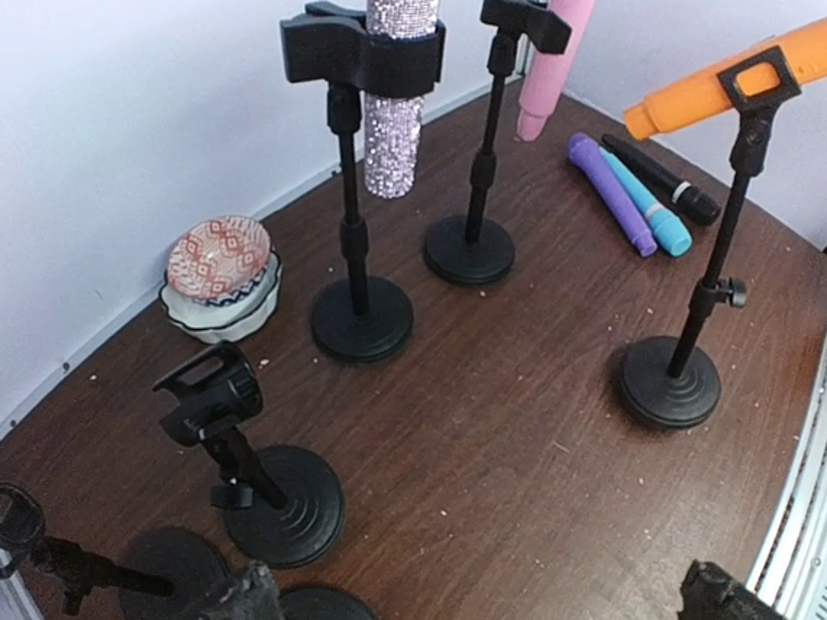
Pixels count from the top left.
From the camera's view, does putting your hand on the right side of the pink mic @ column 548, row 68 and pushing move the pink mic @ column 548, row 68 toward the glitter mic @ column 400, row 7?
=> Yes
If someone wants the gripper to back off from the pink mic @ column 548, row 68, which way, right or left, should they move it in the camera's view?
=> Left
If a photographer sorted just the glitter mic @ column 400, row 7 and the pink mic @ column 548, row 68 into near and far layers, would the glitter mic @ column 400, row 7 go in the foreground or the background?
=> The foreground
